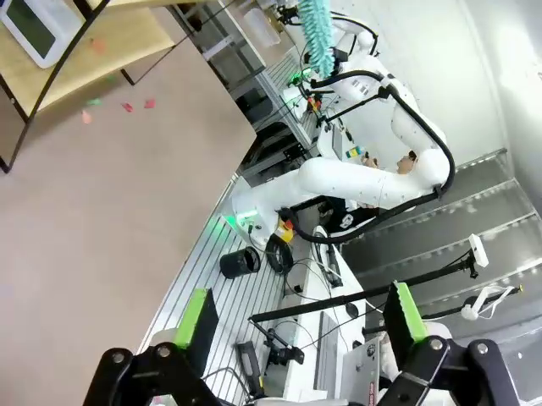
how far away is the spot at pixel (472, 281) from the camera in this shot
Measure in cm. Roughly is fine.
around 242 cm
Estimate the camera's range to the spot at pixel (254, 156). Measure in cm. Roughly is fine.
around 237 cm
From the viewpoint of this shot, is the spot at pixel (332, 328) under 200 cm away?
yes
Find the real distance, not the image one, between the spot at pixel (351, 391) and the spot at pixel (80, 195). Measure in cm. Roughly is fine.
around 107 cm
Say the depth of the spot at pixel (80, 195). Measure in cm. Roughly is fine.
around 47 cm
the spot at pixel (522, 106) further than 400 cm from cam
no
